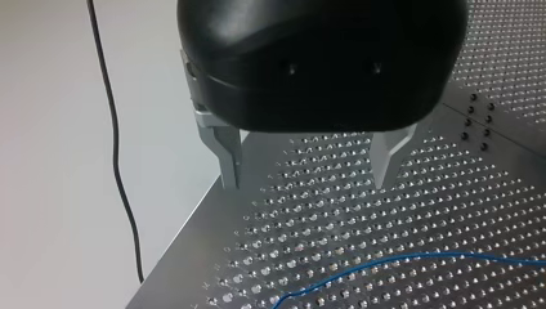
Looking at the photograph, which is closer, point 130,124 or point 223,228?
point 223,228

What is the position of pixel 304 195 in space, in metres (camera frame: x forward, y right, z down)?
(0.446, 0.031, 0.032)

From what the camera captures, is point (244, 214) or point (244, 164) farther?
point (244, 164)

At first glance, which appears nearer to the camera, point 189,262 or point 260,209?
point 189,262

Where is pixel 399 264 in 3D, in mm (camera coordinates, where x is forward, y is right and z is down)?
(425, 133, 106)

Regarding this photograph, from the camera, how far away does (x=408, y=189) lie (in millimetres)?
481

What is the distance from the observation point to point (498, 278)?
1.460 feet

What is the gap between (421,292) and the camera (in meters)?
0.41

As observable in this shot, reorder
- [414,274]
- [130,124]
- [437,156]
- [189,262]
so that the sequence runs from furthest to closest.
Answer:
[437,156], [130,124], [414,274], [189,262]

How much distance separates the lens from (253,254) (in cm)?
39.2

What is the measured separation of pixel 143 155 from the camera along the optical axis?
43.8cm

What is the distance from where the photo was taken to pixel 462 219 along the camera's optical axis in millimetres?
481

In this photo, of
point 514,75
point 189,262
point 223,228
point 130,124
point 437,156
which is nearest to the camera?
point 189,262

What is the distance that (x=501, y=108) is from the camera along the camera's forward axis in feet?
2.00

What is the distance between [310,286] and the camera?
0.39 m

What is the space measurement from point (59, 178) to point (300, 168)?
0.26 meters

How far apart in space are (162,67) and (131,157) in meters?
0.15

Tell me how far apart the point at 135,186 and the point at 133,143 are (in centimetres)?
5.6

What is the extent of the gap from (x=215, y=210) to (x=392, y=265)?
198 millimetres

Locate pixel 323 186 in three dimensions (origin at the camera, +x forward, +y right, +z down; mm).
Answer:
(454, 54, 23)

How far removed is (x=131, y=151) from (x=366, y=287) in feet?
0.96

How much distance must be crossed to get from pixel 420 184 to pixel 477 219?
7.9 cm

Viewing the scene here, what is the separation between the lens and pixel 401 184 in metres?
0.48
